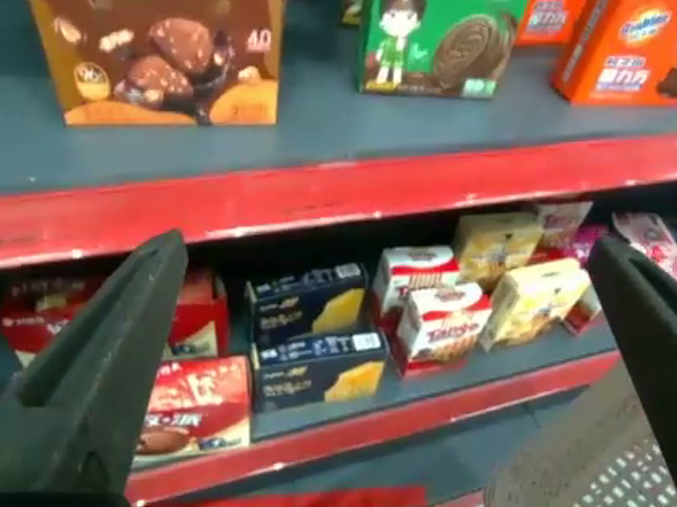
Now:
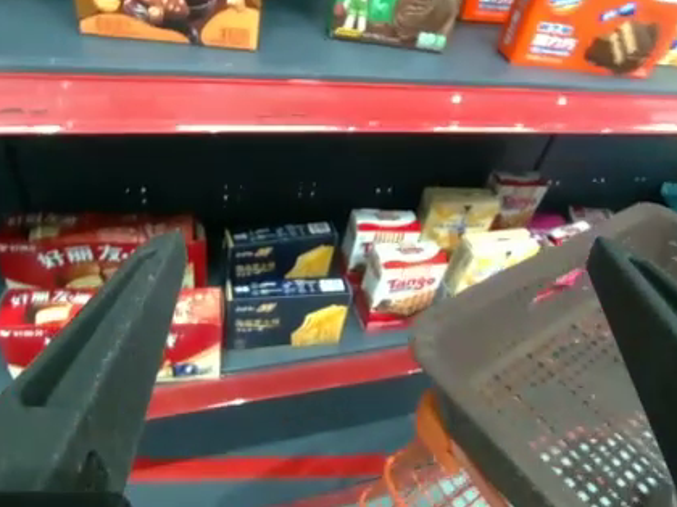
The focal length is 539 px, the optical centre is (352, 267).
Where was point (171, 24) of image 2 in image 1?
[174, 107]
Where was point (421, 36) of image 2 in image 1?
[467, 83]
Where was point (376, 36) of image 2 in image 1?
[414, 88]
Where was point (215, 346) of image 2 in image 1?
[243, 420]
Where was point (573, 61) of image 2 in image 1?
[643, 96]
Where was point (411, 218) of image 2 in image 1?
[448, 254]
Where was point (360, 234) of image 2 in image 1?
[393, 278]
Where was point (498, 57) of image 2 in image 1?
[557, 96]
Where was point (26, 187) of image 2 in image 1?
hidden
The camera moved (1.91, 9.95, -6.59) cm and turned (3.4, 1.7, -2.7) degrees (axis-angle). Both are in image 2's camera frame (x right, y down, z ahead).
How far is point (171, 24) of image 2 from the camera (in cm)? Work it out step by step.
Match in image 1: (174, 107)
Lens distortion: small
Without the rotation = (174, 107) rotated by (-3.4, -1.7, 2.7) degrees = (166, 131)
Shift in y = 131 − 24 = 107 px
Pixels from centre = 131 − 267 = -136 px
Depth = (focal length × move down − pixels from centre × move ahead) ÷ shift = (539 × 9.95 − (-136) × (-6.59)) ÷ 107 = (5363.05 − 896.24) ÷ 107 = 4466.81 ÷ 107 = 41.7 cm
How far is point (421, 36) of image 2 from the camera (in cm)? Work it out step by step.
Match in image 1: (467, 83)
Lens distortion: small
Without the rotation = (467, 83) rotated by (-3.4, -1.7, 2.7) degrees = (456, 124)
Shift in y = 124 − 36 = 88 px
Pixels from centre = 124 − 267 = -143 px
Depth = (focal length × move down − pixels from centre × move ahead) ÷ shift = (539 × 9.95 − (-143) × (-6.59)) ÷ 88 = (5363.05 − 942.37) ÷ 88 = 4420.68 ÷ 88 = 50.2 cm
